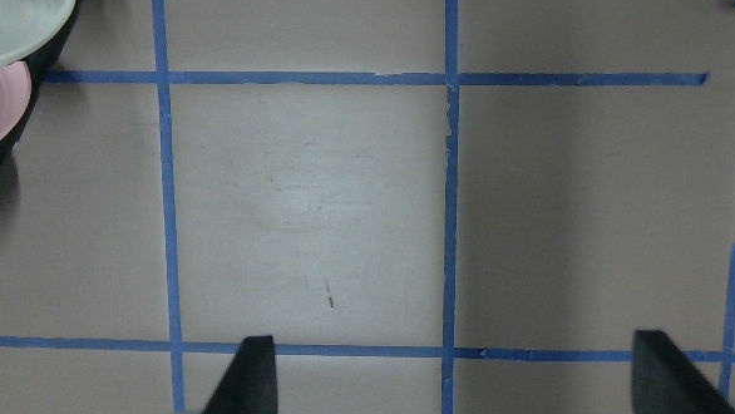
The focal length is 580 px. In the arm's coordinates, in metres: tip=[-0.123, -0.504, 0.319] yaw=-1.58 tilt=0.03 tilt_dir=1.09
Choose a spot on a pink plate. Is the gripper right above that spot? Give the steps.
Pink plate: at (15, 78)
Going straight down, the gripper lands at: (432, 165)
Error right in the picture ≈ -0.322 m
Error up in the picture ≈ 0.079 m
Picture right, in the arm's axes = (cos(yaw), sin(yaw)) = (cos(-1.58), sin(-1.58)) = (-0.009, -1.000)
Picture up, in the arm's axes = (-sin(yaw), cos(yaw)) = (1.000, -0.009)
Move = error right · picture right + error up · picture up = -0.322 · (-0.009, -1.000) + 0.079 · (1.000, -0.009) = (0.082, 0.321) m
New position = tip + move = (-0.123, -0.504) + (0.082, 0.321) = (-0.041, -0.183) m
Length of the move = √(0.082² + 0.321²) = 0.331 m
Lined up (within 0.02 m)? 0.331 ≥ 0.02, so no
